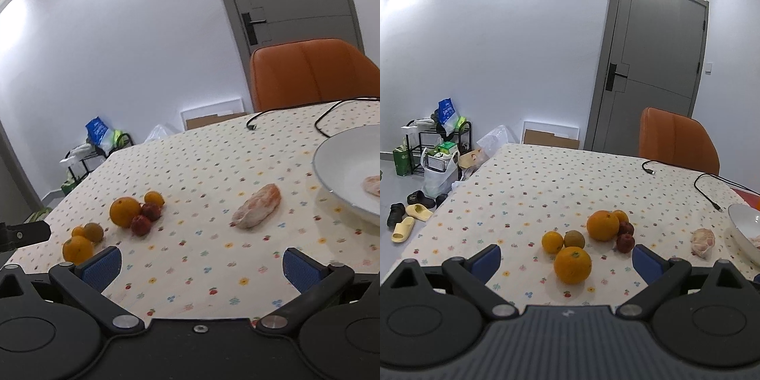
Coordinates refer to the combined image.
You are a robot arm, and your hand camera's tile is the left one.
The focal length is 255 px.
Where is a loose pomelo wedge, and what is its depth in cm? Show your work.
Location: (257, 209)
Edge pixels: (248, 199), (266, 218)
Size in the image = sqrt((266 - 248)^2 + (218 - 199)^2) = 26 px
True size ≈ 2.7 cm
Distance = focal length * true size / size in the image = 255 * 2.7 / 26 = 26.5 cm
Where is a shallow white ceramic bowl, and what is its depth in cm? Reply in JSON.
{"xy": [345, 147], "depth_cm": 27.7}
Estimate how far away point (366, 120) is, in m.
0.386
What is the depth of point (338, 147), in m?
0.275
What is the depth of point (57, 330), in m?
0.047
